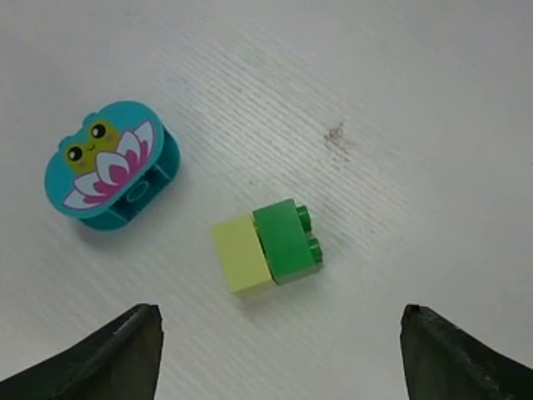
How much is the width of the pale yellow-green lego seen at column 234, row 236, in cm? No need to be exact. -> 2 cm
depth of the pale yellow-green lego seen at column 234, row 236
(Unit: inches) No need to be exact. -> 10 in
